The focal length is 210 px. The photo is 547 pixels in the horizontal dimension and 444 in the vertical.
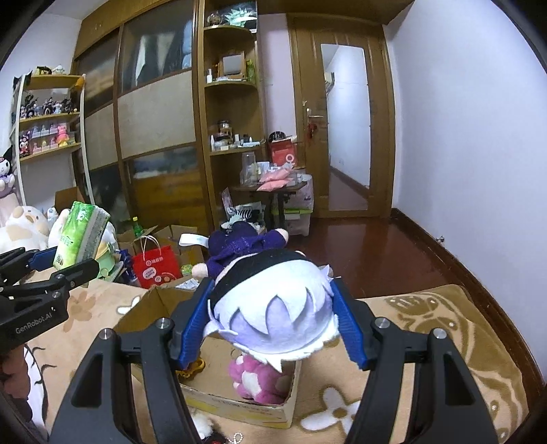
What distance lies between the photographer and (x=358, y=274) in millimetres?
1169

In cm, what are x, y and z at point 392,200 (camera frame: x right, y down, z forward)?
(116.4, -25.4, 181.6)

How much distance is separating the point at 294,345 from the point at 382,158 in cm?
196.7

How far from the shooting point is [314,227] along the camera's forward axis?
1.785 metres

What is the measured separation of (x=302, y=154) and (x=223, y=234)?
1689mm

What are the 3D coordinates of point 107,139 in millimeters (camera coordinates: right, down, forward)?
(-1249, -660, 1129)

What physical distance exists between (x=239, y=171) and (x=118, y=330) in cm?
130.2

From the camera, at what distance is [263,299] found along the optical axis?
3.38 inches

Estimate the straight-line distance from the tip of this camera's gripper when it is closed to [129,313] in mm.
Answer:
252

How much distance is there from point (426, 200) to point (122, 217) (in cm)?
247.3

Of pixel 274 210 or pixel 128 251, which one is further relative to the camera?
pixel 274 210

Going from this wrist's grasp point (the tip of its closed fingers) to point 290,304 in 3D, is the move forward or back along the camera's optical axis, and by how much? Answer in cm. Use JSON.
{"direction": "back", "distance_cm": 4.4}

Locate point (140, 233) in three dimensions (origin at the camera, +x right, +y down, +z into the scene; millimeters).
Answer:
(-802, 38, 1102)

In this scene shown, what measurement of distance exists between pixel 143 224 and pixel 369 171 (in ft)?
6.521

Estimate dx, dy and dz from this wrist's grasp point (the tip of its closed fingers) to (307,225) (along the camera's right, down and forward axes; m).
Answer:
(0.255, -0.045, 1.419)

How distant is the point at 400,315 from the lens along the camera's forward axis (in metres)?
0.311

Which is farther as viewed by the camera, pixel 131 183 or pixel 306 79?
pixel 306 79

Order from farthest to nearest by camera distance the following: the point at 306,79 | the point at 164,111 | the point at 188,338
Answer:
1. the point at 306,79
2. the point at 164,111
3. the point at 188,338

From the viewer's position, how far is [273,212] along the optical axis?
1542 mm

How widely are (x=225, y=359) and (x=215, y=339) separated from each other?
0.153ft

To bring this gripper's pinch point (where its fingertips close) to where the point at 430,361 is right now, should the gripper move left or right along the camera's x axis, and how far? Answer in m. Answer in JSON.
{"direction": "right", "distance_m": 0.057}

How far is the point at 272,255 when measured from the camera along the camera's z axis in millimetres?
109

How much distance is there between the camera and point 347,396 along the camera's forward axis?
200 mm

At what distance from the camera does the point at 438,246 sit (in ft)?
3.754

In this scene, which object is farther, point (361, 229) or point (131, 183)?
point (361, 229)

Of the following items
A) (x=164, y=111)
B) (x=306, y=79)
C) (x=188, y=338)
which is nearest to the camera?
(x=188, y=338)

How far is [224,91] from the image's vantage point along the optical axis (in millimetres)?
1143
